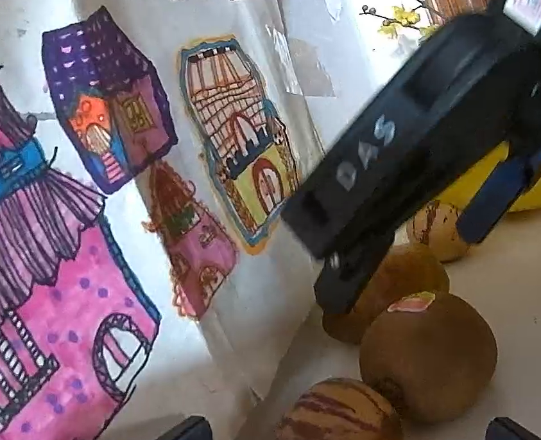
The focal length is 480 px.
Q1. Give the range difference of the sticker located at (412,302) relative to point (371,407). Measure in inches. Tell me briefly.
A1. Roughly 1.4 in farther from the camera.

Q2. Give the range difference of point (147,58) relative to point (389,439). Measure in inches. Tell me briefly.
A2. Roughly 1.6 in farther from the camera.

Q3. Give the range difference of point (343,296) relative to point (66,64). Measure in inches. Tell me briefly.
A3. Roughly 1.0 in farther from the camera.

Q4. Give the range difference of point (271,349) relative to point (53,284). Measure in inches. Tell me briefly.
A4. Roughly 3.1 in farther from the camera.

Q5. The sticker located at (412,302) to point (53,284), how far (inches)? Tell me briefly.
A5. 5.5 in

